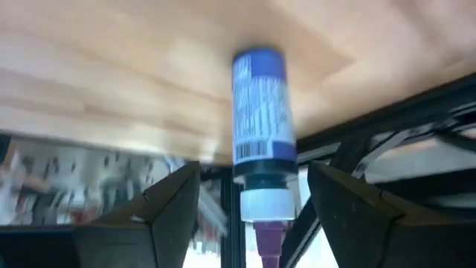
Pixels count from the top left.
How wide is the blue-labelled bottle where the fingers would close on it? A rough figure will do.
34 mm
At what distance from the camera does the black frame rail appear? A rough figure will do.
217 mm
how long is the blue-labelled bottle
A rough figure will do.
95 mm
